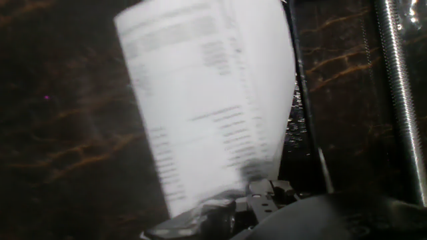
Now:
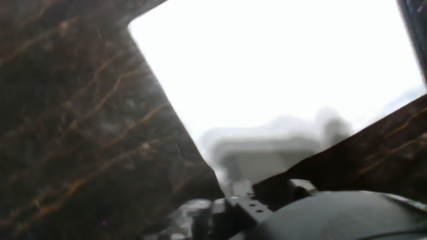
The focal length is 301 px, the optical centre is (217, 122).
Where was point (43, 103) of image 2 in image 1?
out of view
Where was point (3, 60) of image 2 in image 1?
out of view
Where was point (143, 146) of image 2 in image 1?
out of view
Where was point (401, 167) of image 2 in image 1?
out of view
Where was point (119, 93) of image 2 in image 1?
out of view
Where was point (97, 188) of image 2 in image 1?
out of view
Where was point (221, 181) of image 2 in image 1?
out of view
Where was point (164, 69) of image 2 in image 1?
out of view
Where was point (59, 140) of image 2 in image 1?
out of view
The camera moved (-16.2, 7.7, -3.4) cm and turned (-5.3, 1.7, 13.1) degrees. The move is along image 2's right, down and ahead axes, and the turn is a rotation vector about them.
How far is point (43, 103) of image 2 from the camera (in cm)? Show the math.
Match in image 1: out of view, so can't triangulate
Depth by eye ≈ 31.0 cm
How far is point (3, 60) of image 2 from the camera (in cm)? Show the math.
Match in image 1: out of view, so can't triangulate
Depth by eye ≈ 30.5 cm
